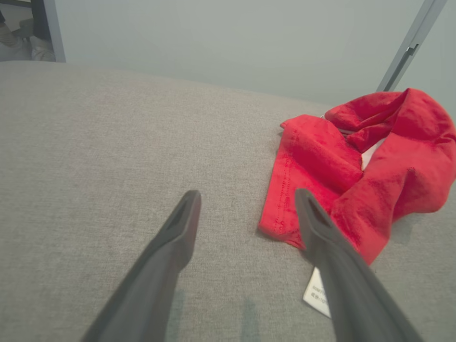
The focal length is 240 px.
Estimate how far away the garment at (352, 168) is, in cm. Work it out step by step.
Physical span ≈ 15.7 cm
Endpoints: (277, 151), (449, 190)
Apparent span = √((449 - 277)² + (190 - 151)²) = 176 px
Distance = focal length · physical span / apparent span = 240 · 15.7 / 176 = 21.4 cm
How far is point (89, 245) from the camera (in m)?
0.15
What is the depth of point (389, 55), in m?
0.69
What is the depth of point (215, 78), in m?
0.69
